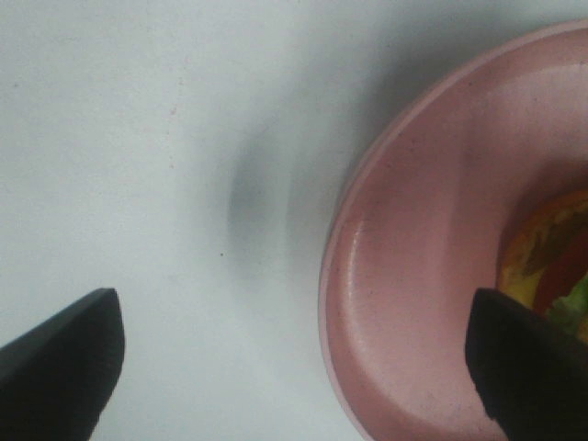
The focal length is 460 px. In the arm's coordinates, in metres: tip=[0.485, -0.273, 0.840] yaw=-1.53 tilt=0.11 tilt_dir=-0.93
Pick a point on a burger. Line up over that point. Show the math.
Burger: pixel (550, 251)
Going straight down, the gripper lands at: (273, 218)
Offset right in the picture ≈ 0.101 m
Offset up in the picture ≈ -0.002 m
Picture right, in the arm's axes = (cos(yaw), sin(yaw)) = (cos(-1.53), sin(-1.53)) = (0.041, -0.999)
Picture up, in the arm's axes = (-sin(yaw), cos(yaw)) = (0.999, 0.041)
Move = offset right × picture right + offset up × picture up = 0.101 × (0.041, -0.999) + (-0.002) × (0.999, 0.041) = (0.002, -0.101) m
Goal = tip + move = (0.485, -0.273) + (0.002, -0.101) = (0.487, -0.374) m
Distance to move = √(0.002² + (-0.101)²) = 0.101 m
Lined up before moving (within 0.02 m)? 0.101 ≥ 0.02, so no
